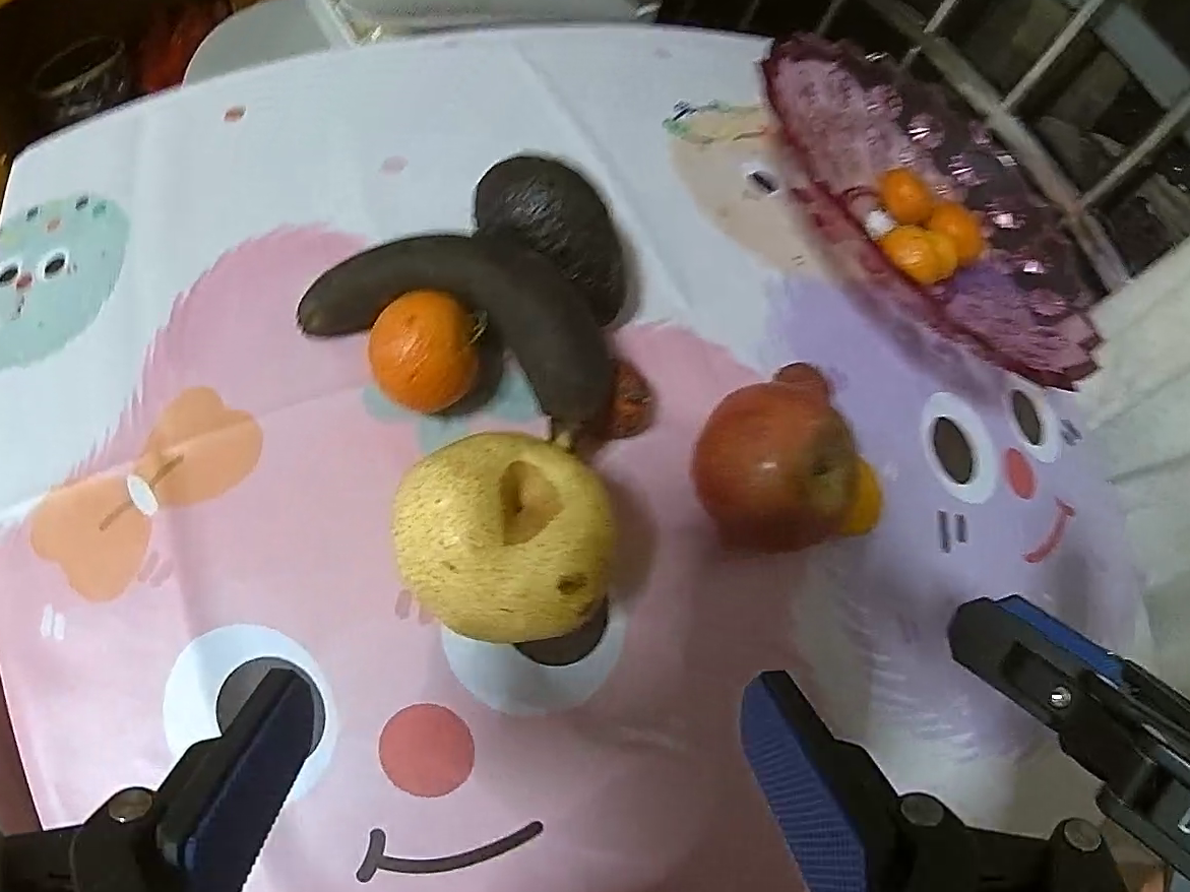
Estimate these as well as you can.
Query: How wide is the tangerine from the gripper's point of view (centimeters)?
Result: The tangerine is roughly 4.3 centimeters across.
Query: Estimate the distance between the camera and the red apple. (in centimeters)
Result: From the lens, the red apple is about 20.2 centimeters away.
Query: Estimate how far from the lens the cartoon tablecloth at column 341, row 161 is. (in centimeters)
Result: From the look of it, the cartoon tablecloth is 27.9 centimeters from the camera.
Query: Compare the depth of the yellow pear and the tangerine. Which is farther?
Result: Between the tangerine and the yellow pear, the one that lies farther from the camera is the tangerine.
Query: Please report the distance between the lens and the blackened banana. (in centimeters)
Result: The range from the camera to the blackened banana is 21.9 centimeters.
